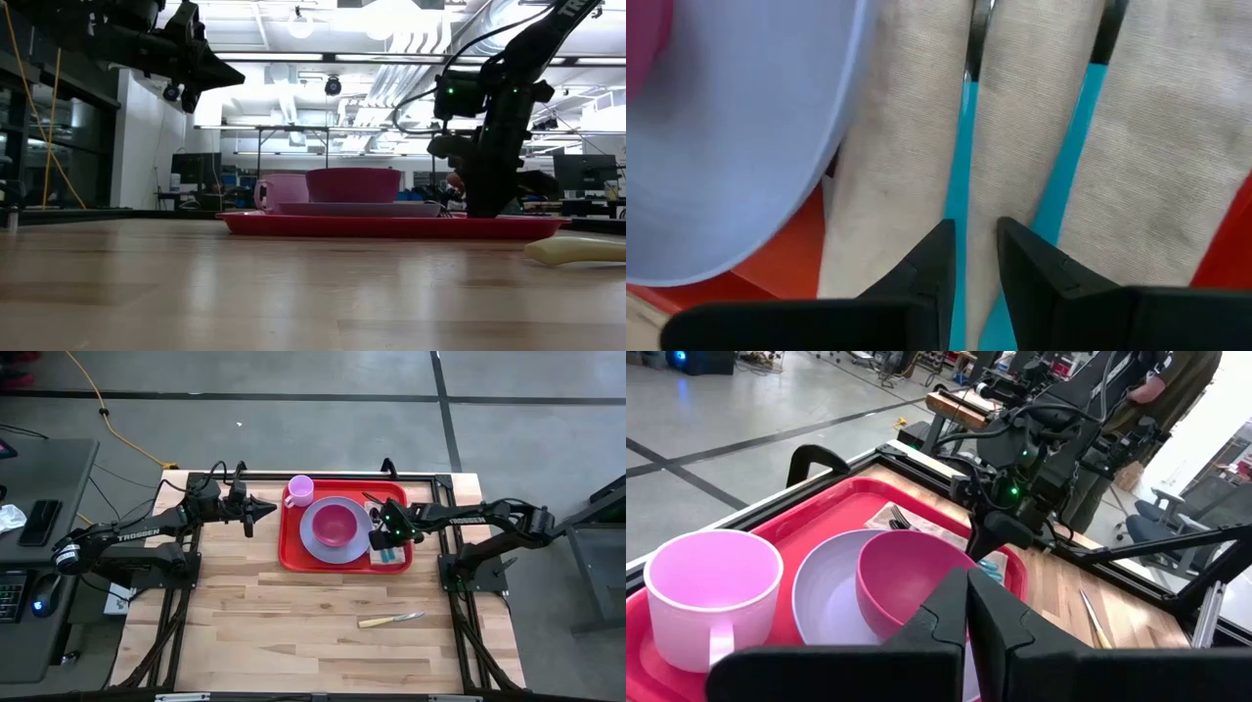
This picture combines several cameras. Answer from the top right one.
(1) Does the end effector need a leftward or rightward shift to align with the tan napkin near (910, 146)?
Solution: Hmm, left.
